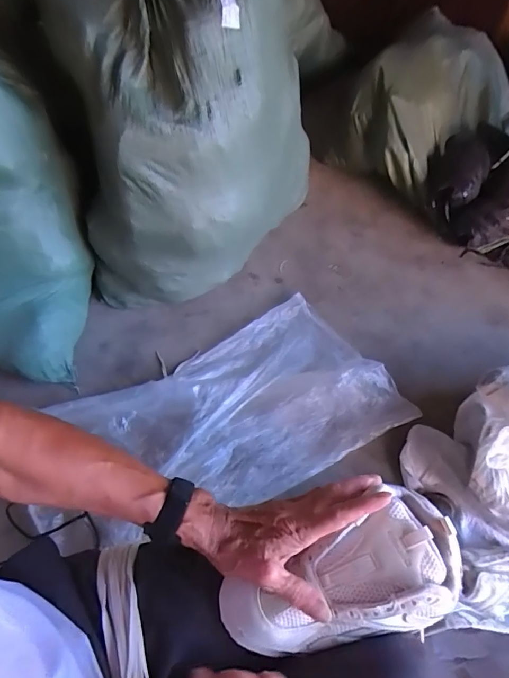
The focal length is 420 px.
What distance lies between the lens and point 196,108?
812mm

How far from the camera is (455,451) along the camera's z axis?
987mm

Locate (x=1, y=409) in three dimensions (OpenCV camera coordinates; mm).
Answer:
(-212, 60, 346)

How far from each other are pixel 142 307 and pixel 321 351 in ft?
1.681

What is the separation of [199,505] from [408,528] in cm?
19.1

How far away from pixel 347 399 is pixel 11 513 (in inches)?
29.00

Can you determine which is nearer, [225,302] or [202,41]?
[202,41]

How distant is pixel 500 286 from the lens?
120.8cm

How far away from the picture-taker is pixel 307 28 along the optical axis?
5.302ft

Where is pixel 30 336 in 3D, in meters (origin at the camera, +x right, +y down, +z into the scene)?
(-0.536, -0.004, 0.993)

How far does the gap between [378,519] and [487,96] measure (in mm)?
1740

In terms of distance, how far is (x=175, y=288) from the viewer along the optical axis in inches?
43.95

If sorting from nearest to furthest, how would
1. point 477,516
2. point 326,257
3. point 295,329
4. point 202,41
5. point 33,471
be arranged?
1. point 33,471
2. point 202,41
3. point 477,516
4. point 295,329
5. point 326,257

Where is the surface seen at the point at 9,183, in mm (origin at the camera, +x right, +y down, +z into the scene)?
(-499, -313, 858)

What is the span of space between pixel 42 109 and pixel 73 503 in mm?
1010

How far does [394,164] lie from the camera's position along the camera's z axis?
4.567 ft

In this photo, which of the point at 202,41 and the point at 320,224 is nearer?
the point at 202,41

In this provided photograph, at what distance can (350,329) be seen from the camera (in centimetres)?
127.9

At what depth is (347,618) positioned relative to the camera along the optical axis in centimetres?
36.1

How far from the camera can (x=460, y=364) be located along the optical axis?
123.3 cm

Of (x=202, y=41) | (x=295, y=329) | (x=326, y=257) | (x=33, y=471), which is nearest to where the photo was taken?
(x=33, y=471)

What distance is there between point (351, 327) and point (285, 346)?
26.5 cm
